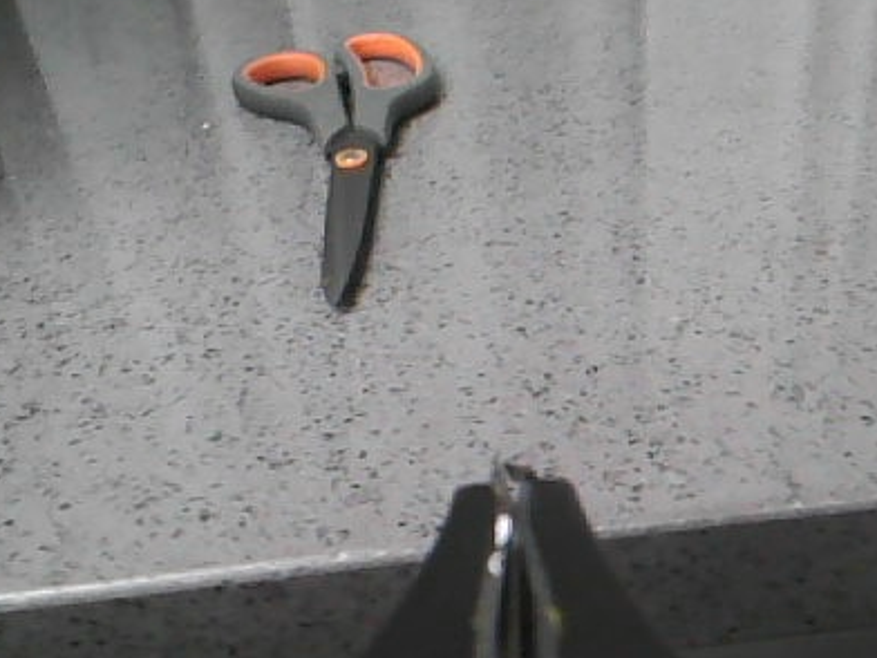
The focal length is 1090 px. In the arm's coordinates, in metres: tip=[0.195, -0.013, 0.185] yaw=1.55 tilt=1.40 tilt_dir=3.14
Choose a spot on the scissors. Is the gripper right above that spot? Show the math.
Scissors: at (356, 101)
Spot straight below the gripper: below the picture
Offset right in the picture: about -0.062 m
Offset up in the picture: about 0.299 m
Picture right, in the arm's axes = (cos(yaw), sin(yaw)) = (cos(1.55), sin(1.55)) = (0.021, 1.000)
Picture up, in the arm's axes = (-sin(yaw), cos(yaw)) = (-1.000, 0.021)
Move = offset right * picture right + offset up * picture up = -0.062 * (0.021, 1.000) + 0.299 * (-1.000, 0.021) = (-0.300, -0.056) m
Target = tip + move = (0.195, -0.013) + (-0.300, -0.056) = (-0.105, -0.069) m
Length of the move = sqrt((-0.300)^2 + (-0.056)^2) = 0.305 m
Lined up (within 0.02 m)? 0.305 >= 0.02, so no
